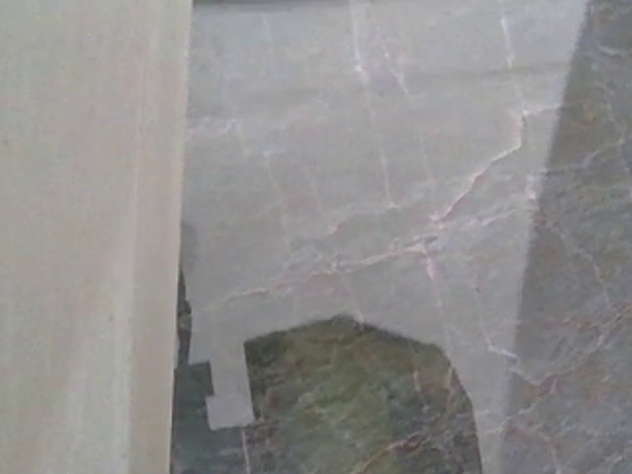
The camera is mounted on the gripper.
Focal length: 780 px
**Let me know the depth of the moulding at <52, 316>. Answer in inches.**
2.6

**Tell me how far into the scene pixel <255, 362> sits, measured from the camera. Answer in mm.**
102

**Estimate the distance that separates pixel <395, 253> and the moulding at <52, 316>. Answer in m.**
0.052

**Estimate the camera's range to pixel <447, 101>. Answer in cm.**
10.5

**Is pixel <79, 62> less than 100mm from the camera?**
yes

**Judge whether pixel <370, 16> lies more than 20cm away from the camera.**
no

